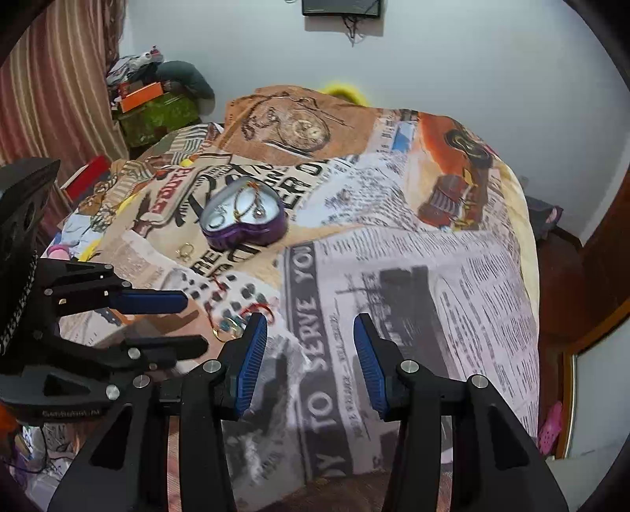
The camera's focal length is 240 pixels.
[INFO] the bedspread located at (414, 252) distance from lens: 23.5 cm
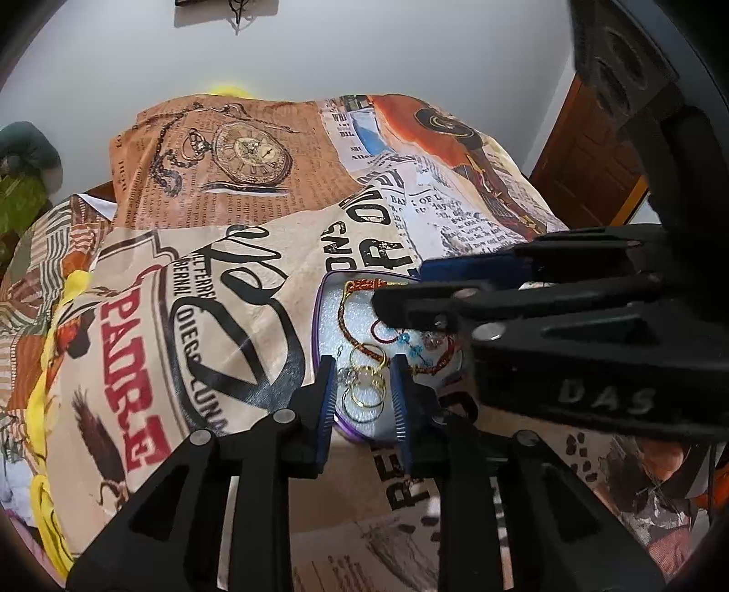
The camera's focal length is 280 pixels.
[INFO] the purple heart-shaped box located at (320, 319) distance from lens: 15.5 cm
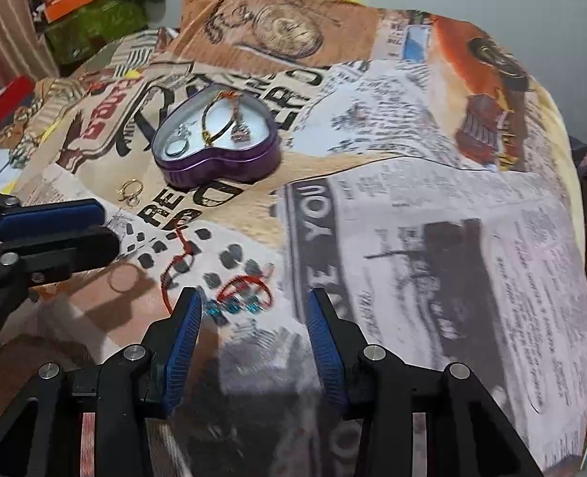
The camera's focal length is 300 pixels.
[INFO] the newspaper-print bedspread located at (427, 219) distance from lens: 17.6 cm
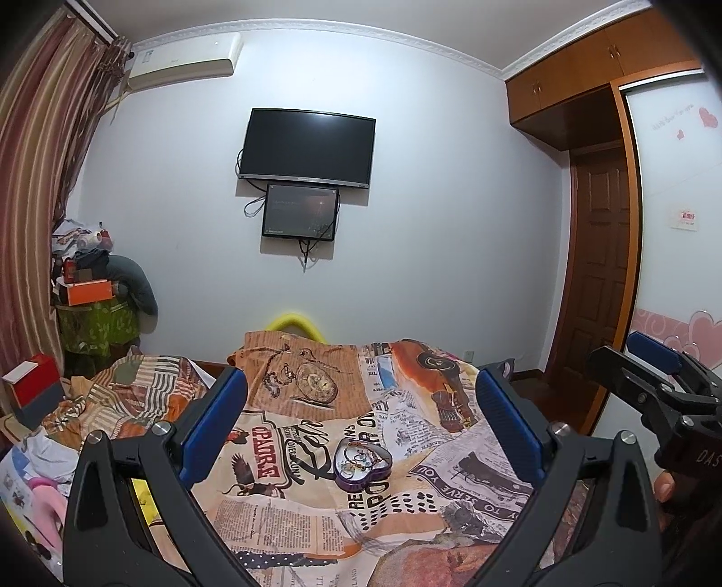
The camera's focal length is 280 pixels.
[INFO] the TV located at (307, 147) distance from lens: 135.9 cm
